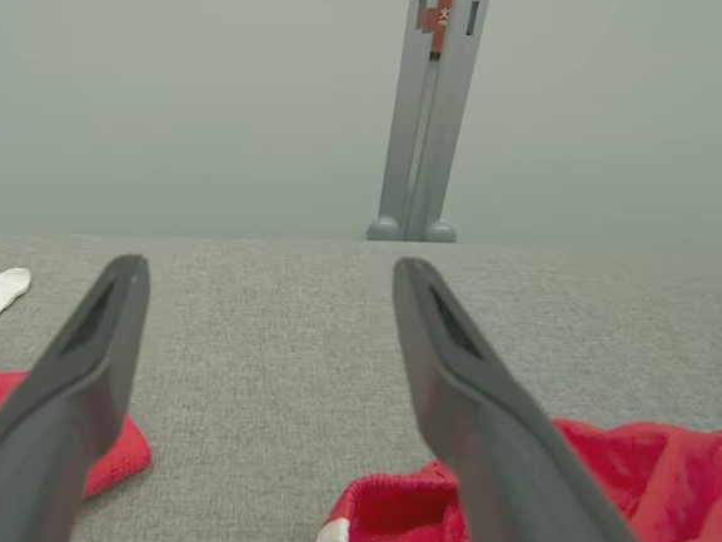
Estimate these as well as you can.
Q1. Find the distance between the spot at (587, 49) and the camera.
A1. 69.2cm from the camera.

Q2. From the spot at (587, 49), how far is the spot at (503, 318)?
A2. About 44.4cm, straight-line.

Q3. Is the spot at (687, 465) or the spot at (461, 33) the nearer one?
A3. I'd say the spot at (687, 465).

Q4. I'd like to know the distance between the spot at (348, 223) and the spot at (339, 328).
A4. Roughly 43.4cm in a straight line.

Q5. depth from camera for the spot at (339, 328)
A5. Looks like 34.2cm.

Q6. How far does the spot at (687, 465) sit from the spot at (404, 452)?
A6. Around 10.2cm.

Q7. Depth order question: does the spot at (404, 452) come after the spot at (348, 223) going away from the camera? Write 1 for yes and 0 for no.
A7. 0

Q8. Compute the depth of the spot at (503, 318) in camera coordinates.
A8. Roughly 37.4cm from the viewpoint.

